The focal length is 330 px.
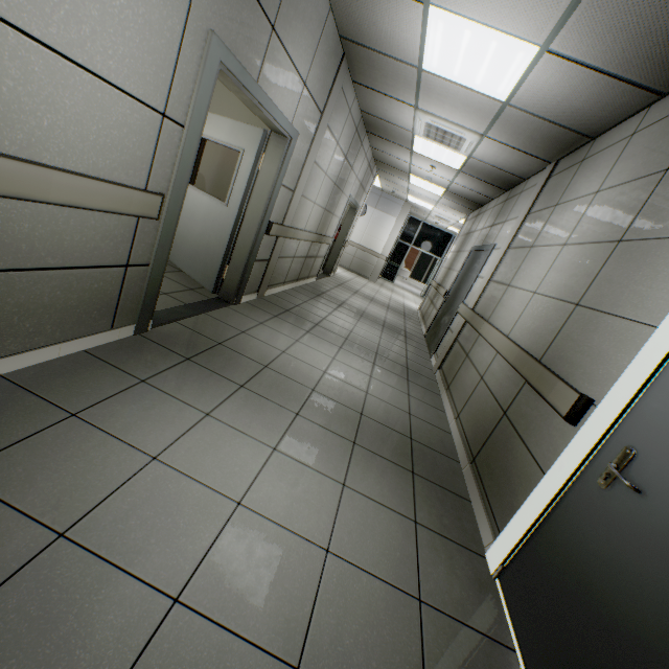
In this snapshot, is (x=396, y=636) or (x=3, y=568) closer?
(x=3, y=568)

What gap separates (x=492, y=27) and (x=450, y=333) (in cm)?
389

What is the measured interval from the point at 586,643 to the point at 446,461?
166 centimetres

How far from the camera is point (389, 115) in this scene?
5.31 m

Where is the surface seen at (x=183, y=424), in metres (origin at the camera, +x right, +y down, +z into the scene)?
(-0.92, 0.55, 2.04)

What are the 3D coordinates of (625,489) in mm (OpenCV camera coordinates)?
(1243, 663, 1429)

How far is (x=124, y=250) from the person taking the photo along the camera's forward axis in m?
2.27

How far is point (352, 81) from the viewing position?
15.5ft

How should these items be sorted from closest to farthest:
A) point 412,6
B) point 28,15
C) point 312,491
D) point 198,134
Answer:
1. point 28,15
2. point 312,491
3. point 198,134
4. point 412,6

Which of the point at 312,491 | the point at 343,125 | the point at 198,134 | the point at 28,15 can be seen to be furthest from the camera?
the point at 343,125

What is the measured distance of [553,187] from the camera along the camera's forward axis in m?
4.07

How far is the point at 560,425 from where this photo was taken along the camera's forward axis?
6.62 feet

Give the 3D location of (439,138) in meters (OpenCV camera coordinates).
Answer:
(1.62, -3.03, 5.16)

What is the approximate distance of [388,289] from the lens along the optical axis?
13789 mm

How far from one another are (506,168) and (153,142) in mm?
5244

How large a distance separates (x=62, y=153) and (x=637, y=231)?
131 inches

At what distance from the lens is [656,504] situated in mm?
1282

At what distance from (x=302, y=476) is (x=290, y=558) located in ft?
1.77

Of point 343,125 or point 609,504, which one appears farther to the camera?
point 343,125

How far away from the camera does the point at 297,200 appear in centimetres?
477

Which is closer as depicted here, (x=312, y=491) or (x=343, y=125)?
(x=312, y=491)

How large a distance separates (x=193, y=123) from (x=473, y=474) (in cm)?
335

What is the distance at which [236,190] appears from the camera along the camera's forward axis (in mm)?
4012
